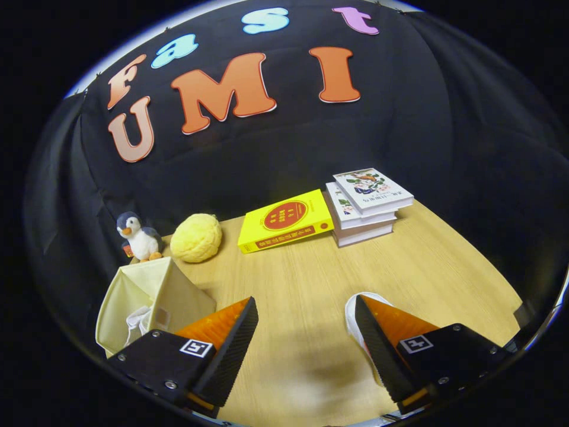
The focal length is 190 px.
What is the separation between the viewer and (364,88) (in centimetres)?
52.7

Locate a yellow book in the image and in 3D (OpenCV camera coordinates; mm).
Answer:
(284,220), at (0, 22, 506)

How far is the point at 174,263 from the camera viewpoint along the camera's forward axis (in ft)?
0.94

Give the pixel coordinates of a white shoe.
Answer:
[140,320]

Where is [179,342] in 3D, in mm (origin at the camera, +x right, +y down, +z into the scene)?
(-55, 71, 64)

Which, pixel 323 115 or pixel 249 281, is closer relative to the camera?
pixel 249 281

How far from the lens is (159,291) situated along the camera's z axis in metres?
0.22

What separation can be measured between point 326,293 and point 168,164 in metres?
0.77

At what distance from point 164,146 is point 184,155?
107 mm

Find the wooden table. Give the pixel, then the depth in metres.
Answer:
[368, 267], 0.368 metres

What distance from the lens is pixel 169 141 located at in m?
0.62

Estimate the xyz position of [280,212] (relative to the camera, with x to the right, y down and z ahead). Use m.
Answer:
(-0.013, -0.005, 0.556)

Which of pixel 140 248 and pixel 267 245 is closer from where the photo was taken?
pixel 267 245

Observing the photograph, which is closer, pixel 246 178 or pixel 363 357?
pixel 363 357

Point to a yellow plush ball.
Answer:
(197, 238)

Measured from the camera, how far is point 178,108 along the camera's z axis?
545 millimetres

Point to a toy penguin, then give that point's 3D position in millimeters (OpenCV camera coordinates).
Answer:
(138,237), at (-527, 89, 550)

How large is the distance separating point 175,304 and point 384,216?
48.8 cm

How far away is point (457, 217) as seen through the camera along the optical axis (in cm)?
73.3

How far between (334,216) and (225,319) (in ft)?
1.45

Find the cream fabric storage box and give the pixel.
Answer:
(155, 293)

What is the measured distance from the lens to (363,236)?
44.3 centimetres

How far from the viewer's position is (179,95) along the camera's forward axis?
20.20 inches
